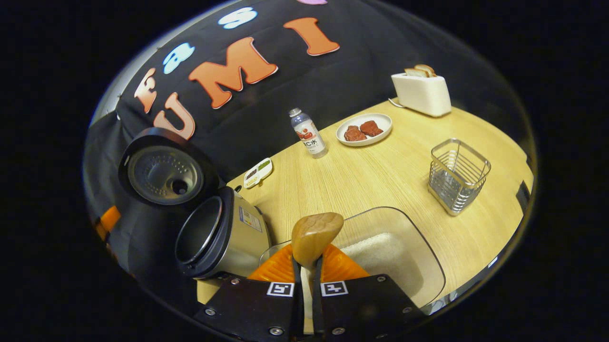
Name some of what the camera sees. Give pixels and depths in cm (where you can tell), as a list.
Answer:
- rice tub (418, 247)
- bench (380, 175): 32.0 cm

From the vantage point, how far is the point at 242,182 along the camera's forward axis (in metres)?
0.740

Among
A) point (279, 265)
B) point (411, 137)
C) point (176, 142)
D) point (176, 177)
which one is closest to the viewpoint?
point (279, 265)

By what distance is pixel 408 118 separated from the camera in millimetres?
418

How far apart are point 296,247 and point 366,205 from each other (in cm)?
22.6

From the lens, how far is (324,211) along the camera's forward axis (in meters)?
0.331

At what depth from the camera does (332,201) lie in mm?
342

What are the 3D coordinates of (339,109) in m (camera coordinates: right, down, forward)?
(0.163, -0.348, 0.654)

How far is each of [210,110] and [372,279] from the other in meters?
0.829

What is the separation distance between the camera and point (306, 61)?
488 millimetres

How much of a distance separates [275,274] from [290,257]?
26 millimetres

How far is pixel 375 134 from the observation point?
42.8 cm

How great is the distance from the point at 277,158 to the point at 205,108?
1.560ft

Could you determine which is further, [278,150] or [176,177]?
[278,150]

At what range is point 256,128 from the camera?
68.4 cm

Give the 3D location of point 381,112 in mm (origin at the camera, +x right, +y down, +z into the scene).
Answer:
(328, -301, 549)

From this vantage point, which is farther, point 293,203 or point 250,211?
point 293,203

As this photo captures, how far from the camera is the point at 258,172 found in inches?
26.60
